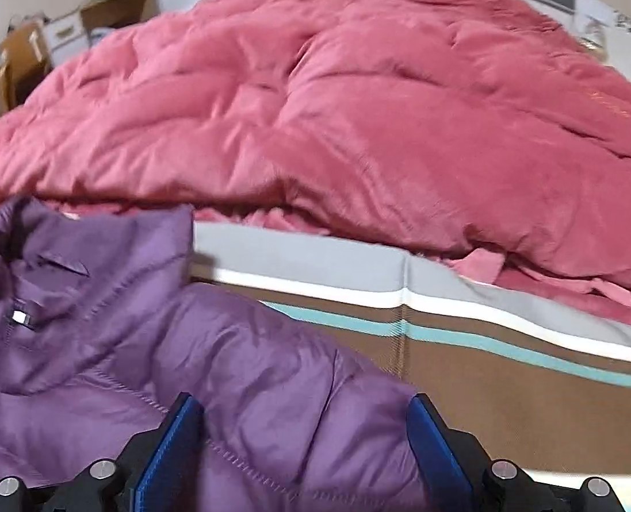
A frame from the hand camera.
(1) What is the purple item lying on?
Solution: The purple jacket is lying on a striped sheet.
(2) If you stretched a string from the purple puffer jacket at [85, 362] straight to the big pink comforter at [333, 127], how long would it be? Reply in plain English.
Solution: They're about 26.2 cm apart.
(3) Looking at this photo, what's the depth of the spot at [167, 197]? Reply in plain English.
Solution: 29.0 cm from the camera.
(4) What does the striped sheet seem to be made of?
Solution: Smooth woven fabric.
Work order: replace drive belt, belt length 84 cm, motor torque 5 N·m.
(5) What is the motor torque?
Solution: The motor torque is 5 N·m.
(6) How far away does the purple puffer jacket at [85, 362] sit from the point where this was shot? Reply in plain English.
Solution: Close to 11.8 cm.
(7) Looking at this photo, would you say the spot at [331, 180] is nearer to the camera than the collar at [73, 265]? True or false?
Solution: False
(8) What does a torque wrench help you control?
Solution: It helps you control how tightly a nut or bolt is turned.
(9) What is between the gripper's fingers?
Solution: Part of a purple padded jacket is between the fingers.
